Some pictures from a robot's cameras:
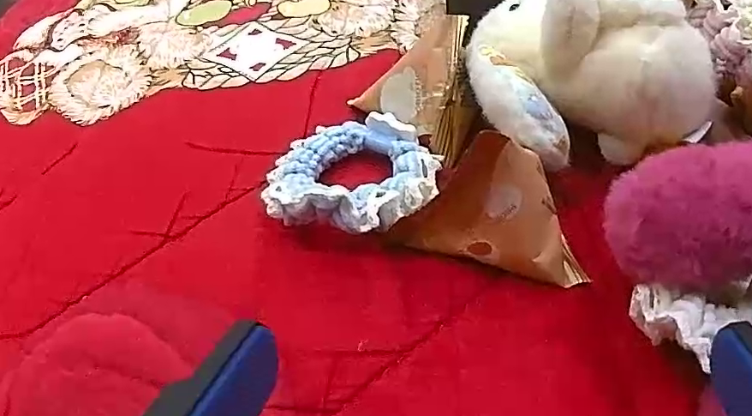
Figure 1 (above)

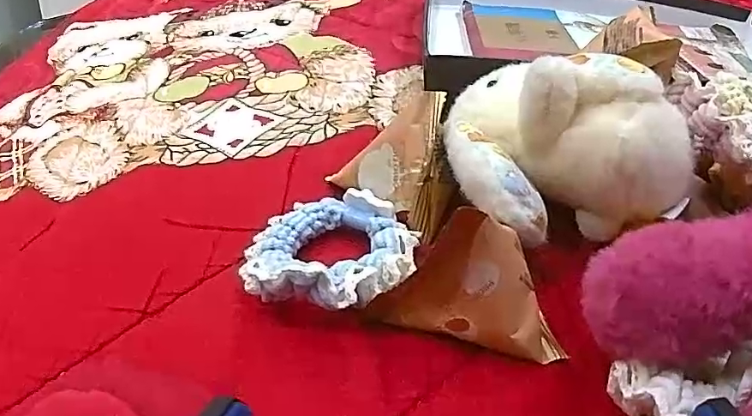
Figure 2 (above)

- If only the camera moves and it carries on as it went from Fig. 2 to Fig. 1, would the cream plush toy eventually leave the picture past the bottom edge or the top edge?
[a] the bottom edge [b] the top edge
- b
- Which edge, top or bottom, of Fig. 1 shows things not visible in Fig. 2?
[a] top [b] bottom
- b
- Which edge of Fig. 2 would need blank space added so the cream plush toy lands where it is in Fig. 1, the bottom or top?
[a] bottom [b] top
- a
